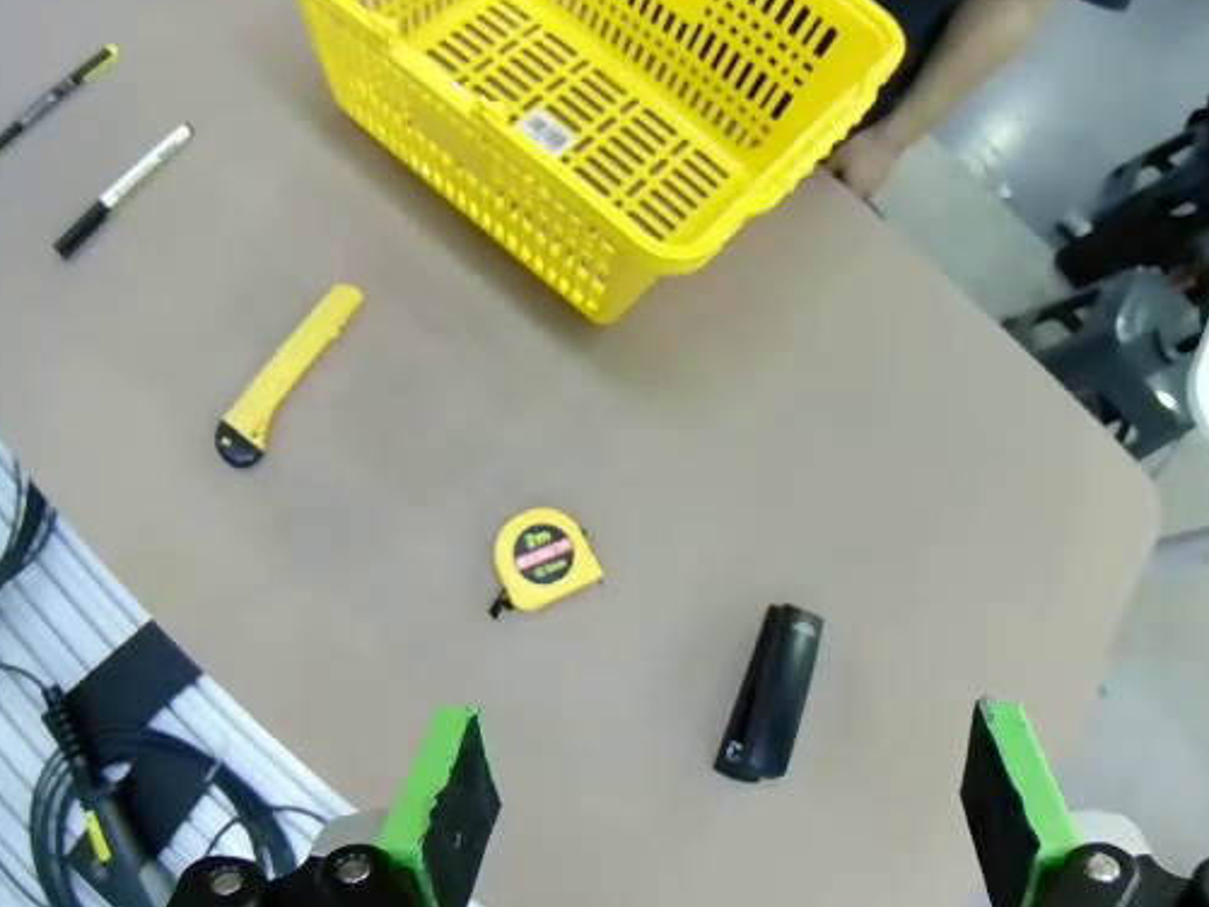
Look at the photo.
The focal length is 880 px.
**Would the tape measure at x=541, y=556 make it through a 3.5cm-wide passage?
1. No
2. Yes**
1. No

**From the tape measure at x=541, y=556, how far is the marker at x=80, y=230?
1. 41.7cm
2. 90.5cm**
1. 41.7cm

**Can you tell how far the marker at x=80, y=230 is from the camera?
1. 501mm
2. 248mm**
1. 501mm

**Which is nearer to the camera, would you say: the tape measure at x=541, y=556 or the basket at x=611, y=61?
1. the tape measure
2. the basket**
1. the tape measure

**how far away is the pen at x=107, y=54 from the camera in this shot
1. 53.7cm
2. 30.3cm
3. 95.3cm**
1. 53.7cm

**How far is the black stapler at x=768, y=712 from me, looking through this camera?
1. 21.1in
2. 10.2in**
1. 21.1in

